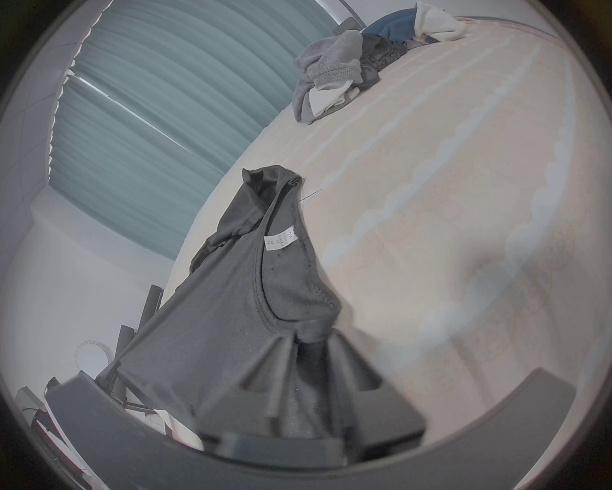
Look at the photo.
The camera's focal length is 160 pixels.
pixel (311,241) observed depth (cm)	13.9
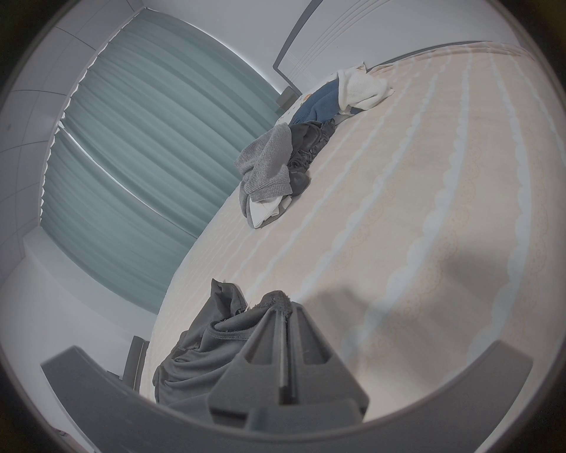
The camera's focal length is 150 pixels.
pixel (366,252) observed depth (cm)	13.0
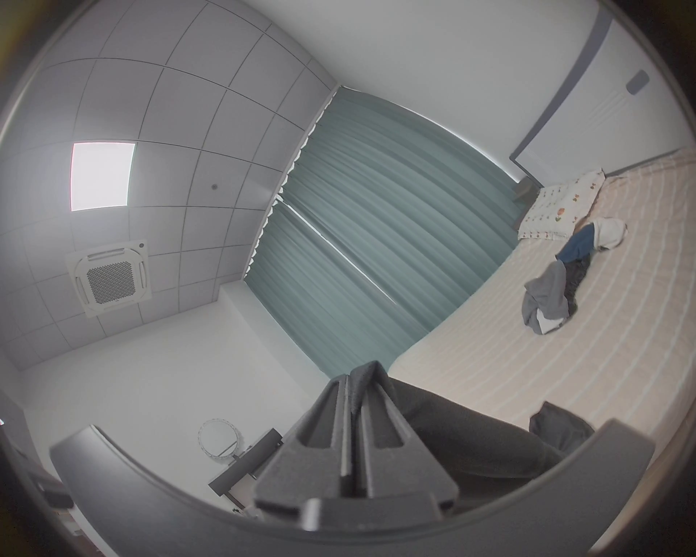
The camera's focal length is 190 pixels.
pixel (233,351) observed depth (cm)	243.6
